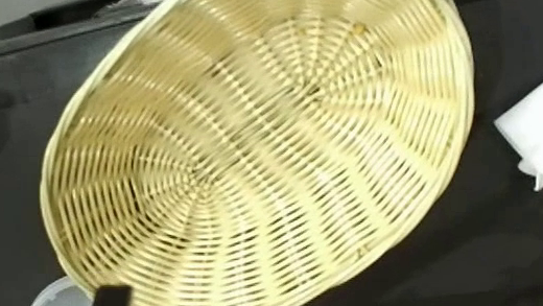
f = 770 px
1. From the camera's point of view, is pixel 195,111 more than 30 centimetres away? Return JSON.
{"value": true}
2. How far is the wicker basket at 257,137 from where the picture was taken in centimetres? Round it. Return JSON.
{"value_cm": 43}
3. How far into the scene is pixel 353,80, counting from the camera in centimetres? Round it. Return JSON.
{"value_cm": 41}
4. For this image, determine the depth of pixel 199,130. (Unit: centimetres) Round it. Return JSON.
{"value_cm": 43}
